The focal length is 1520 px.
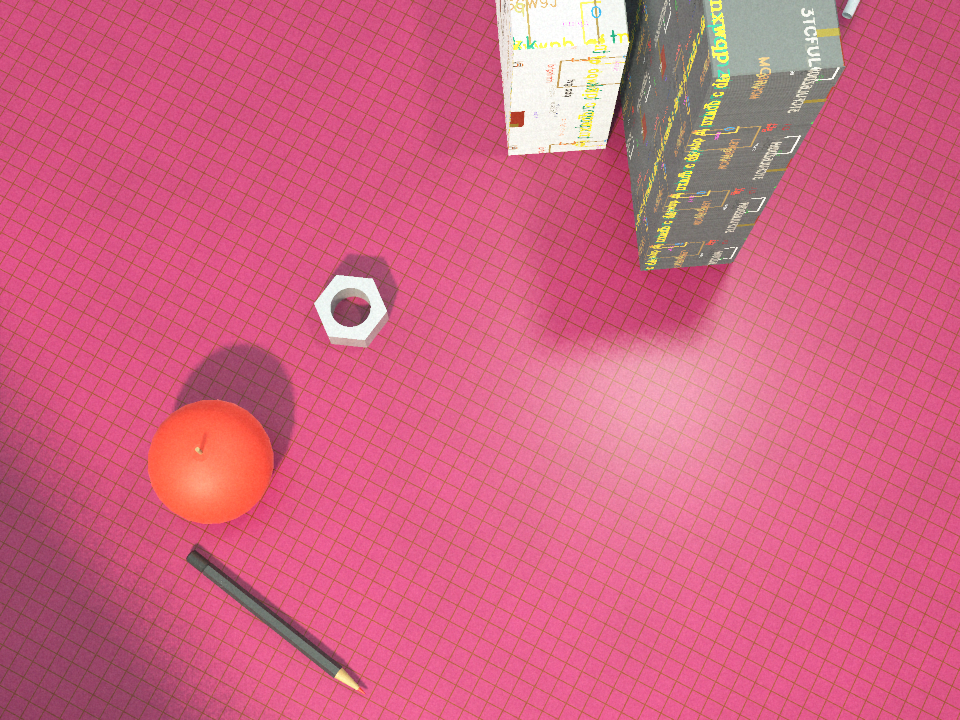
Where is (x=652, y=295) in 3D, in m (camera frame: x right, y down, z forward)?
(0.107, -0.040, 0.940)

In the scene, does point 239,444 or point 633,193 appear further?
point 633,193

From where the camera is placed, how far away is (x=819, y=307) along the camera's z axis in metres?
0.94

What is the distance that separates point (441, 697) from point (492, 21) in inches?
16.81

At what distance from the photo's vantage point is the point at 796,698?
887mm

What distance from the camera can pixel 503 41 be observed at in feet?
3.00

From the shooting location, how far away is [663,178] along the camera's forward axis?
0.82 meters

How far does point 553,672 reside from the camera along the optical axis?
89.0cm

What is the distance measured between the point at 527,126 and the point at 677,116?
0.18 m

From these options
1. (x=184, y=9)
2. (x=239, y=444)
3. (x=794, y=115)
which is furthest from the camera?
(x=184, y=9)

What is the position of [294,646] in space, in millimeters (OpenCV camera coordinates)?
(-108, 168, 888)

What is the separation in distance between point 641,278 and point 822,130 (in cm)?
15.2

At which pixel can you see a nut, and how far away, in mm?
(346, 290), 925 mm

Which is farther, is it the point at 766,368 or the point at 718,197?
the point at 766,368

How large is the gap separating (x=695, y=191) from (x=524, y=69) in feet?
0.39

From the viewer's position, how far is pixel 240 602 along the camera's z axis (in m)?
0.89

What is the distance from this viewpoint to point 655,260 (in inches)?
36.34

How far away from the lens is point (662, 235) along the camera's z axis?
0.87m
